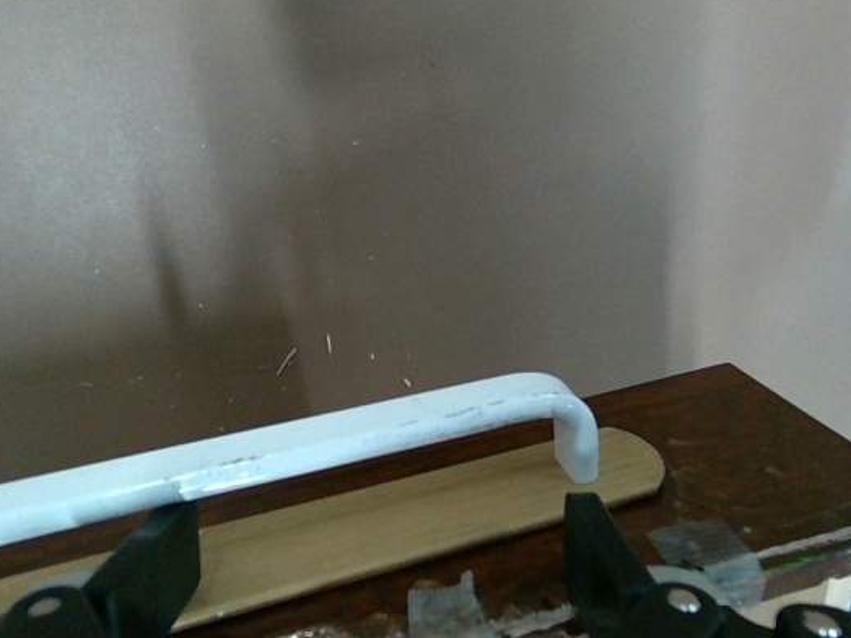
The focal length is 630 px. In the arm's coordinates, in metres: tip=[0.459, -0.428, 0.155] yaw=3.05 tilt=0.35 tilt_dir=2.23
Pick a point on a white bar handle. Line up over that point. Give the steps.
White bar handle: pixel (0, 515)
Where the gripper would land: (383, 520)
Error right in the image ≈ -0.082 m
Error up in the image ≈ 0.026 m
Image right, in the arm's axes = (cos(yaw), sin(yaw)) = (cos(3.05), sin(3.05)) = (-0.996, 0.091)
Image up, in the arm's axes = (-sin(yaw), cos(yaw)) = (-0.091, -0.996)
Move = error right × image right + error up × image up = -0.082 × (-0.996, 0.091) + 0.026 × (-0.091, -0.996) = (0.079, -0.033) m
Target = tip + move = (0.459, -0.428) + (0.079, -0.033) = (0.538, -0.461) m
Length of the move = √(0.079² + (-0.033)²) = 0.086 m
Lined up to begin with (within 0.02 m)? 0.086 ≥ 0.02, so no
